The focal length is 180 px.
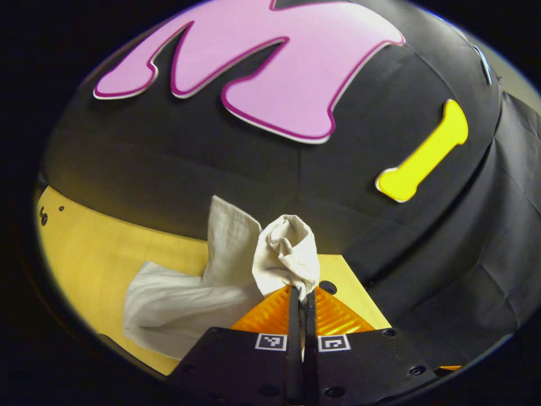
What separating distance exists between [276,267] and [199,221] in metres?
0.198

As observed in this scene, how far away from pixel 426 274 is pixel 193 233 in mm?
757

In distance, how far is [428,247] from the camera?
433 millimetres

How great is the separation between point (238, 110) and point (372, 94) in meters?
0.162

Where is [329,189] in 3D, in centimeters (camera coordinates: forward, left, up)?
(26.3, -9.0, 2.3)

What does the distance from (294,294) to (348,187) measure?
21.1 centimetres

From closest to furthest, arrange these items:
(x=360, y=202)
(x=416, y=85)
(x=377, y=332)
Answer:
(x=377, y=332) → (x=416, y=85) → (x=360, y=202)

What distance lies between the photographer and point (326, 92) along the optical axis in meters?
0.155

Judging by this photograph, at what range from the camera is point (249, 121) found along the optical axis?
0.176 m

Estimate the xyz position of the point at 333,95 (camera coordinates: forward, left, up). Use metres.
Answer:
(0.158, -0.062, 0.137)

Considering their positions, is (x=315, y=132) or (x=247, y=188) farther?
(x=247, y=188)

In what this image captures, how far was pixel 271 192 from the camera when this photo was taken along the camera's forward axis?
25.5 cm

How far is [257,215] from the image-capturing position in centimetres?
28.9

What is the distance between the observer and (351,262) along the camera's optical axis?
0.511 metres

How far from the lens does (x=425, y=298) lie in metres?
0.410

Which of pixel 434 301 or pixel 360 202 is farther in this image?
pixel 434 301

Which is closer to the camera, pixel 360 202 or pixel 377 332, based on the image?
pixel 377 332

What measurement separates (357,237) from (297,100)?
1.188 feet

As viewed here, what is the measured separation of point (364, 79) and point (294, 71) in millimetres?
85

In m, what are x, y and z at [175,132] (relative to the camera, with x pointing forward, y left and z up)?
(0.174, 0.114, 0.091)

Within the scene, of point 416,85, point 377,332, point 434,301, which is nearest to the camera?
point 377,332

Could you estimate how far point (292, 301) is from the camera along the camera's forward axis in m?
0.103

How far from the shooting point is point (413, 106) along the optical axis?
0.539 ft
